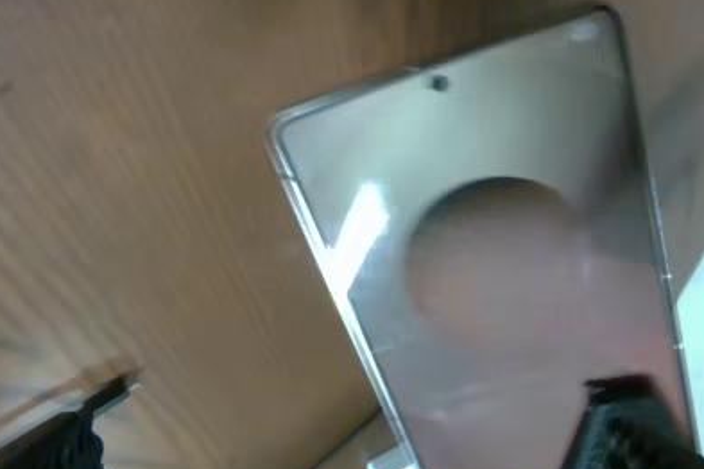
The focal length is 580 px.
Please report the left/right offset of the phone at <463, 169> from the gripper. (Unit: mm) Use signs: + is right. 21
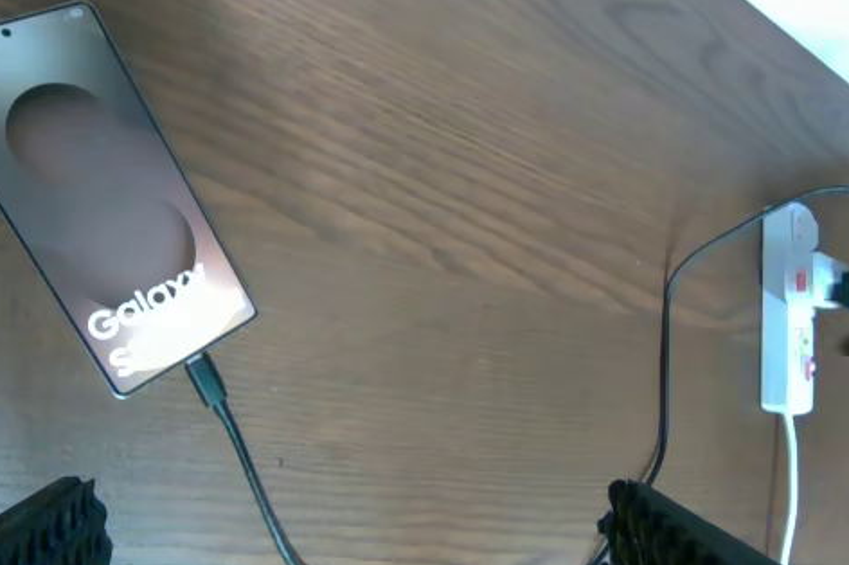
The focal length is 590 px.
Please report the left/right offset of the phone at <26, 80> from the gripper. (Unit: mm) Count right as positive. -144
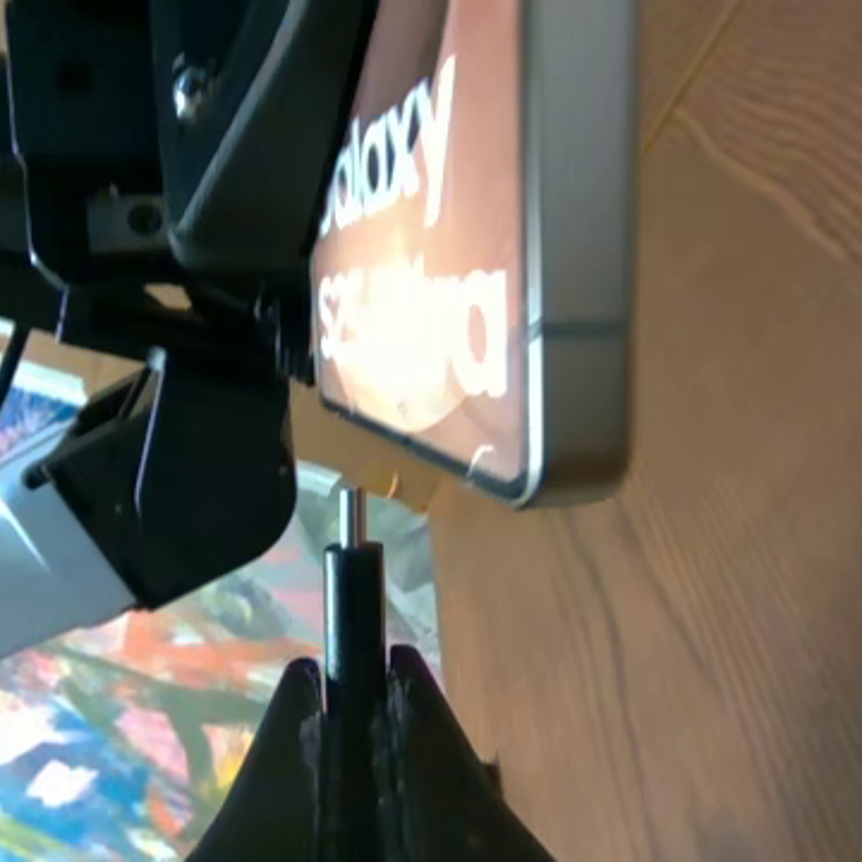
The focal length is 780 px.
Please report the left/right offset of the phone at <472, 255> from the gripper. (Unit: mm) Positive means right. 13
